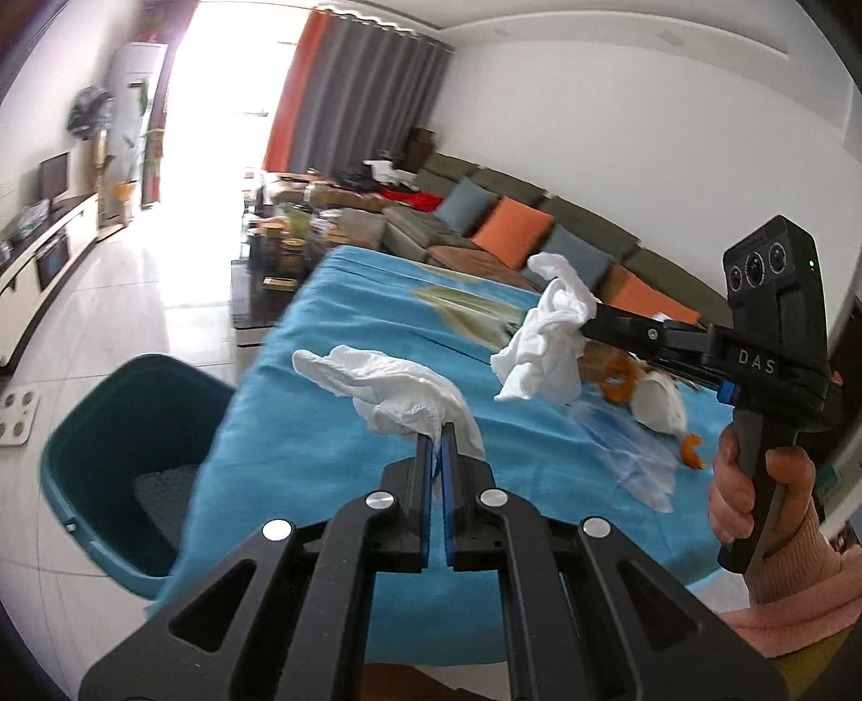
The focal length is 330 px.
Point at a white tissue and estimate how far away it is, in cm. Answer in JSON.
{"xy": [402, 398], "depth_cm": 12.1}
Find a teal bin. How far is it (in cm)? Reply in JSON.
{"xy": [154, 424], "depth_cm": 23.9}
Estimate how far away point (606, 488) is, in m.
0.213
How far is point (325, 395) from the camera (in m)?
0.208
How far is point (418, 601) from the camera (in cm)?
11.9
